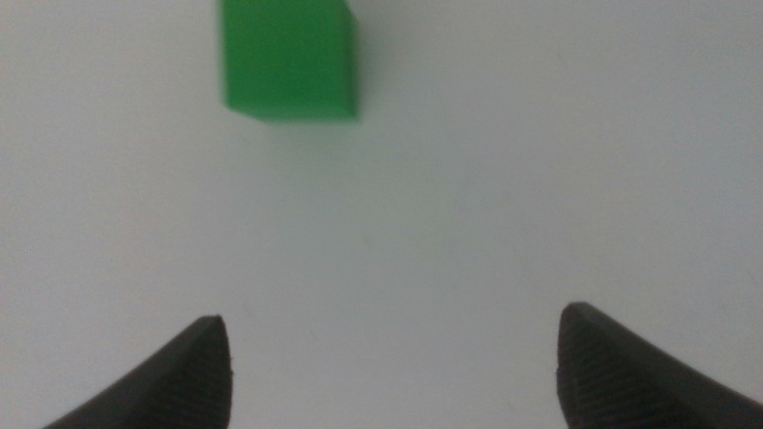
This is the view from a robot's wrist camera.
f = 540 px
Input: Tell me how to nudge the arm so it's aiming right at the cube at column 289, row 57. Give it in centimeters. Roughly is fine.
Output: left by 4 cm / up by 5 cm
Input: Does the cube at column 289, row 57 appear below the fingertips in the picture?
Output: no
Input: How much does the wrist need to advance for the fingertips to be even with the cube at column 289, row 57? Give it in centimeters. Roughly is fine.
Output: ~11 cm
